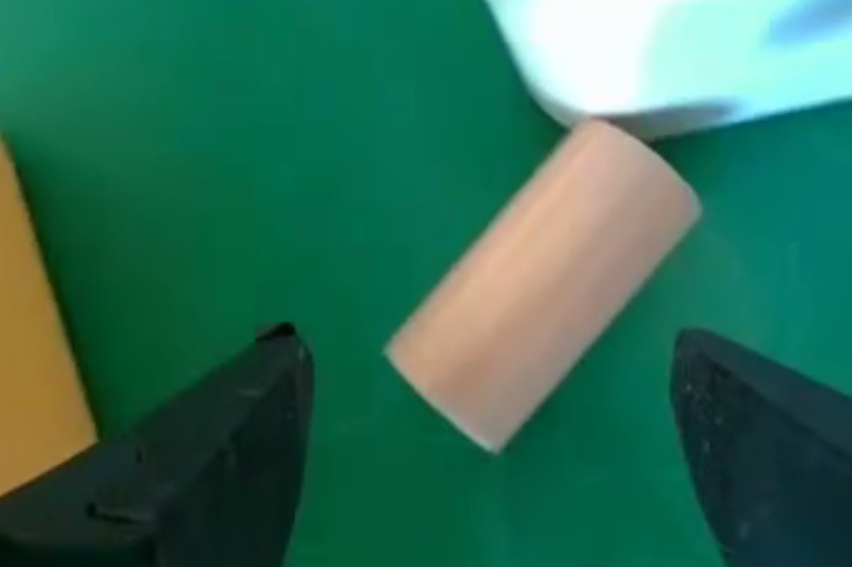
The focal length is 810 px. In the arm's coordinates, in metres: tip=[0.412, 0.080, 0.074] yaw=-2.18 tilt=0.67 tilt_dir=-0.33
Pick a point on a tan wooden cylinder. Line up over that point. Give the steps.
Tan wooden cylinder: pixel (543, 283)
Going straight down, the gripper lands at: (537, 396)
Offset right in the image: about 0.002 m
Offset up in the image: about 0.021 m
Image right, in the arm's axes = (cos(yaw), sin(yaw)) = (cos(-2.18), sin(-2.18)) = (-0.572, -0.820)
Image up, in the arm's axes = (-sin(yaw), cos(yaw)) = (0.820, -0.572)
Move = offset right * image right + offset up * image up = 0.002 * (-0.572, -0.820) + 0.021 * (0.820, -0.572) = (0.016, -0.014) m
Target = tip + move = (0.412, 0.080) + (0.016, -0.014) = (0.428, 0.066) m
Distance to move = sqrt(0.016^2 + (-0.014)^2) = 0.021 m
Lined up already (within 0.02 m)? 0.021 >= 0.02, so no
